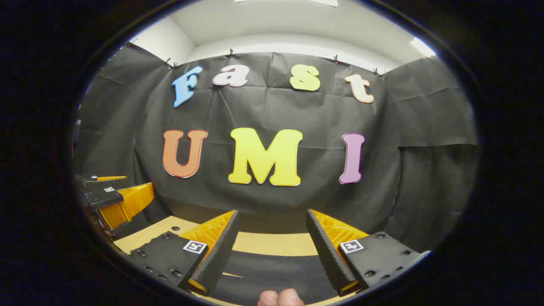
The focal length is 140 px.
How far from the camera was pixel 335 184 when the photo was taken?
660 mm

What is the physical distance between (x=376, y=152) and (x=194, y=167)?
3.519 feet

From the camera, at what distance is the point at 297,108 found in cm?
73.2

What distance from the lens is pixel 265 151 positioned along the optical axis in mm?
682

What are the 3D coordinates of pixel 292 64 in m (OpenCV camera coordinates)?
(0.149, -0.742, 0.810)

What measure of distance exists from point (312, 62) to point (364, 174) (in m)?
0.98

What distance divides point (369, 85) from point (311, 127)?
74.1cm

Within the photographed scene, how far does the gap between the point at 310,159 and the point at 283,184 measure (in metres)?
0.20

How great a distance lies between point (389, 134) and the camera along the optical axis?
0.68m

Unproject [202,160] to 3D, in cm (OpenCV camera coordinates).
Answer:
(-35.7, 4.0, 64.3)

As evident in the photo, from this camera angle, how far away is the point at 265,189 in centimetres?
65.9

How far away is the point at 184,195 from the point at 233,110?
608 mm

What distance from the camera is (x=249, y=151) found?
68.3cm

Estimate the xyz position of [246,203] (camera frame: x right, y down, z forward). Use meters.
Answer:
(-0.135, 0.296, 0.654)

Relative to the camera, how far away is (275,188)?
65.8cm

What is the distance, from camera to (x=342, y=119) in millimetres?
727

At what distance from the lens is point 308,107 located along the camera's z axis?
735 mm

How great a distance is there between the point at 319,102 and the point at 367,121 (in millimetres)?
352
